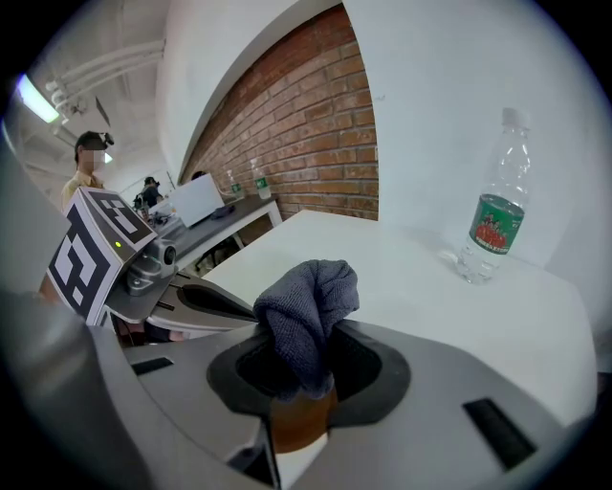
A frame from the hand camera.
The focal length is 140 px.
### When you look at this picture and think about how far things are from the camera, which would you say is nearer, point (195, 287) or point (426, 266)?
point (195, 287)

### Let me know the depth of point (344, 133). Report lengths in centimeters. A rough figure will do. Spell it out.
thirty-nine centimetres

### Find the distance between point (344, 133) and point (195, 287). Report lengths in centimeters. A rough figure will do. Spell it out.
fifty-four centimetres

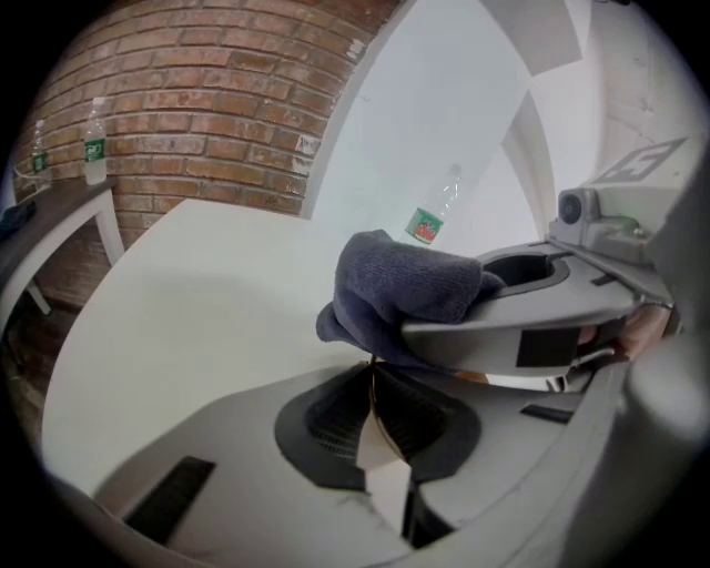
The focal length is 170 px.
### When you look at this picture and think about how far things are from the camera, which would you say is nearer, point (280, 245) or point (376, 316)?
point (376, 316)

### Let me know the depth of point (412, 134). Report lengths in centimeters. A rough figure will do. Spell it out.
twenty-six centimetres

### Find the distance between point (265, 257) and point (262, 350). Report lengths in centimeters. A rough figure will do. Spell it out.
twelve centimetres

